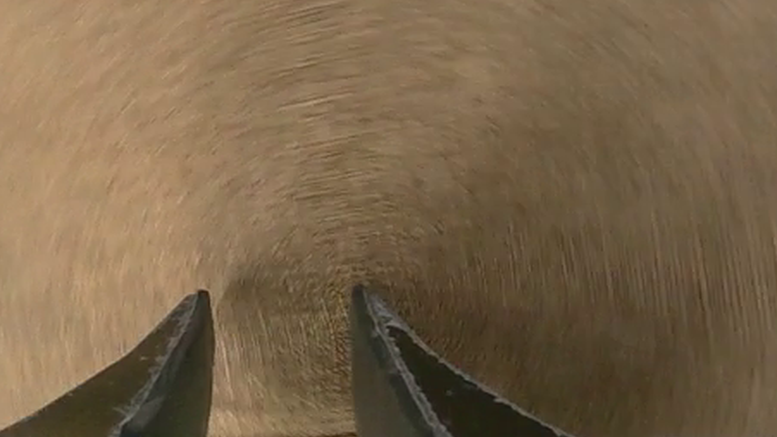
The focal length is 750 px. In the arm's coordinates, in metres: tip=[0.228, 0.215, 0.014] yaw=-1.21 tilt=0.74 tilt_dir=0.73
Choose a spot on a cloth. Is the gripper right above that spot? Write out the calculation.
Cloth: at (259, 55)
Where the gripper would land: (290, 301)
Error right in the picture ≈ -0.007 m
Error up in the picture ≈ 0.051 m
Picture right, in the arm's axes = (cos(yaw), sin(yaw)) = (cos(-1.21), sin(-1.21)) = (0.353, -0.936)
Picture up, in the arm's axes = (-sin(yaw), cos(yaw)) = (0.936, 0.353)
Move = error right × picture right + error up × picture up = -0.007 × (0.353, -0.936) + 0.051 × (0.936, 0.353) = (0.045, 0.025) m
New position = tip + move = (0.228, 0.215) + (0.045, 0.025) = (0.273, 0.240) m
Length of the move = √(0.045² + 0.025²) = 0.051 m
Lined up (within 0.02 m)? 0.051 ≥ 0.02, so no
